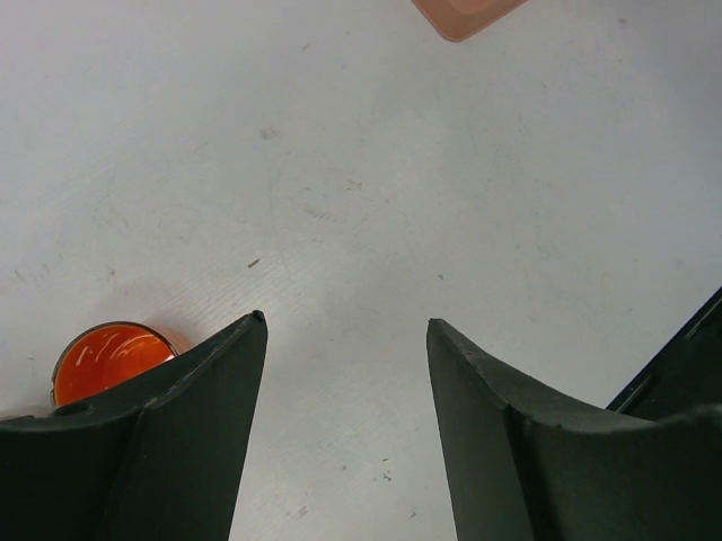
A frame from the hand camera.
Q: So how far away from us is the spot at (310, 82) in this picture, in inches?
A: 17.6 inches
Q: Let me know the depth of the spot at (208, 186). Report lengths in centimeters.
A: 41.6 centimeters
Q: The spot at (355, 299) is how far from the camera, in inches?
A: 16.9 inches
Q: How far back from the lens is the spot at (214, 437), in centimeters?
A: 10.2 centimeters
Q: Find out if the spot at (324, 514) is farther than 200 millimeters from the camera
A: Yes
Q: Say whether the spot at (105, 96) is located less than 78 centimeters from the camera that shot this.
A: Yes
